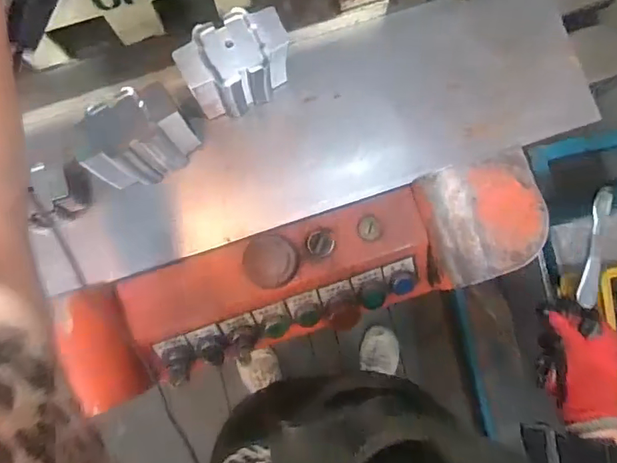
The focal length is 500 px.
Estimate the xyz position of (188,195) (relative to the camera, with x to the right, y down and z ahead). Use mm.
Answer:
(-139, -41, 574)

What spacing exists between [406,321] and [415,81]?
89.8 centimetres

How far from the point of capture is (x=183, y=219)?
57.5cm

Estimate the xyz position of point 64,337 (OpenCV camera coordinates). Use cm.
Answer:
(-24.7, 10.7, 50.4)

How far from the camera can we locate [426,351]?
136.9cm

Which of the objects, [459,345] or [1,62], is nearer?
[1,62]

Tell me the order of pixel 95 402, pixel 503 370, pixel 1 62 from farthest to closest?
1. pixel 503 370
2. pixel 95 402
3. pixel 1 62

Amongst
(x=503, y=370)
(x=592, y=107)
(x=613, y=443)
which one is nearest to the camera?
(x=613, y=443)

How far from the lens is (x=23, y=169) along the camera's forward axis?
0.997ft

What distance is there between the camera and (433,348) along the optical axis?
1370 millimetres

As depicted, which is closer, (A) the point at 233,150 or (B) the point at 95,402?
(B) the point at 95,402

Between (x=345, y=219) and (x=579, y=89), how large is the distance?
1.027ft

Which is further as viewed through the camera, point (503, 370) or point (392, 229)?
point (503, 370)

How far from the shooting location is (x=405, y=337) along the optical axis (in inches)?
53.90

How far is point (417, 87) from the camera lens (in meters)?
0.585

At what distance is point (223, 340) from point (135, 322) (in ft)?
0.325

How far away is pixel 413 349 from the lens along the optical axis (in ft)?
4.494

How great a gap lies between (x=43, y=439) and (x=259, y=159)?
0.416 meters

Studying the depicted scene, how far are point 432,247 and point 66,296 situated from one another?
0.398 meters

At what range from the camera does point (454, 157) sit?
0.575 m

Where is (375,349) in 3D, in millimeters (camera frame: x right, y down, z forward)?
(177, 314, 1321)

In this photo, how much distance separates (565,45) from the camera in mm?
592

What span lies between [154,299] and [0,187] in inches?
11.32
